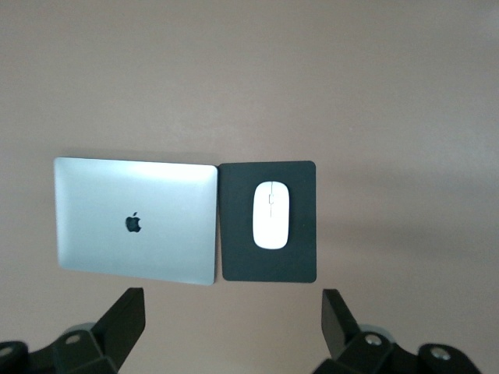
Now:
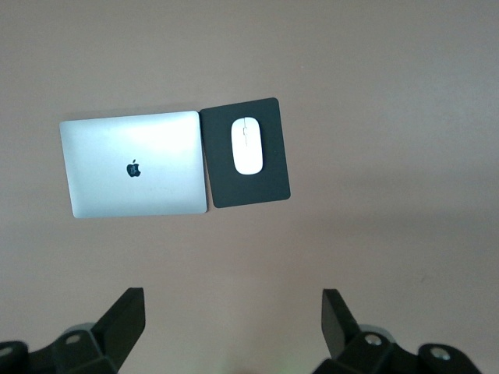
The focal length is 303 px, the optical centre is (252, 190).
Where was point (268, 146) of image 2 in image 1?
[296, 218]
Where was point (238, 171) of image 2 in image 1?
[256, 242]
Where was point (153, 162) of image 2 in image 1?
[156, 219]
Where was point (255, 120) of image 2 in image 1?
[284, 186]
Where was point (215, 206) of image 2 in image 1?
[224, 277]
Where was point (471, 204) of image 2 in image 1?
out of view
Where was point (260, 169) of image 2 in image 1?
[283, 244]
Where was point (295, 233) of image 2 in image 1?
[316, 324]
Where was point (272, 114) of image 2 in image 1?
[306, 181]
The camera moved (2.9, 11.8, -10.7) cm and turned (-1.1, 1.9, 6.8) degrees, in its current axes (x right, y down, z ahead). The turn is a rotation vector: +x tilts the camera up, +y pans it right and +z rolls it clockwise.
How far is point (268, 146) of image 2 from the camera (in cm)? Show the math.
Match in image 1: (296, 218)
Lens distortion: small
With the camera's turn undone = (296, 218) rotated by (1.1, -1.9, -6.8) degrees = (288, 207)
Parallax in y = 207 - 146 = 61 px
Pixels from centre = 207 - 190 = 17 px
Depth = (focal length * move down - pixels from centre * move ahead) / parallax = (303 * 11.8 - 17 * (-10.7)) / 61 = (3575.4 - (-181.9)) / 61 = 3757.3 / 61 = 61.6 cm
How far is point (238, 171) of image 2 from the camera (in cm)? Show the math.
Match in image 1: (256, 242)
Lens distortion: small
With the camera's turn undone = (256, 242) rotated by (1.1, -1.9, -6.8) degrees = (252, 236)
Parallax in y = 236 - 171 = 65 px
Pixels from centre = 236 - 190 = 46 px
Depth = (focal length * move down - pixels from centre * move ahead) / parallax = (303 * 11.8 - 46 * (-10.7)) / 65 = (3575.4 - (-492.2)) / 65 = 4067.6 / 65 = 62.6 cm
